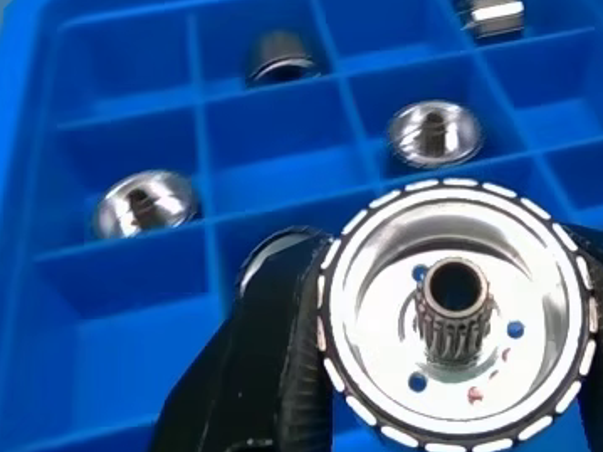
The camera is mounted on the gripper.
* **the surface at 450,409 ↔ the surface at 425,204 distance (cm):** 2.8
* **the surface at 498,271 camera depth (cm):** 9.1
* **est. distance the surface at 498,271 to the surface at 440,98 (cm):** 17.4
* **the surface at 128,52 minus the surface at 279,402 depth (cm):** 20.7
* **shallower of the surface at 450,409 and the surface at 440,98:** surface at 450,409
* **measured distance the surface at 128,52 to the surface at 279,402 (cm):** 23.5
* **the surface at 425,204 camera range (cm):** 9.4
